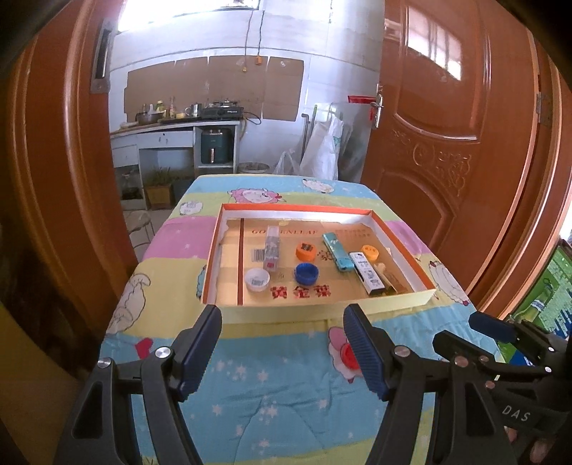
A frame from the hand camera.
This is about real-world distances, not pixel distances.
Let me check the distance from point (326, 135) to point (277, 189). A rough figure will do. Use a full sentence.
A straight line from point (326, 135) to point (277, 189) would be 1044 millimeters long.
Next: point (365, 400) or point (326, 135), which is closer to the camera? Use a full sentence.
In the comparison between point (365, 400) and point (326, 135), the closer to the camera is point (365, 400).
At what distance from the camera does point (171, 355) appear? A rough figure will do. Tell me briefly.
The depth of point (171, 355) is 69 millimeters.
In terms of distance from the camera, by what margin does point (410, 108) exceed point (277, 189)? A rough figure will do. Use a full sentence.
Compared with point (277, 189), point (410, 108) is farther from the lens by 107 millimeters.
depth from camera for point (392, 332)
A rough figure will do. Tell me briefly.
The distance from the camera to point (392, 332) is 227 millimeters.
